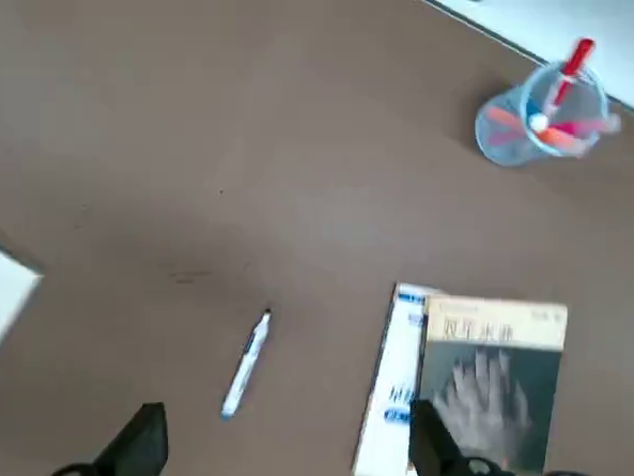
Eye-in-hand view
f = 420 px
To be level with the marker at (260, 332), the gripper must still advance 31.8 centimetres.
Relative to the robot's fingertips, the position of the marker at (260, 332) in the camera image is higher.
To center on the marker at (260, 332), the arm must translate left.
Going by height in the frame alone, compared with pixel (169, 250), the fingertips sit lower.
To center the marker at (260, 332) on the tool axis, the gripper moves 5.5 centimetres to the left and 6.8 centimetres down.
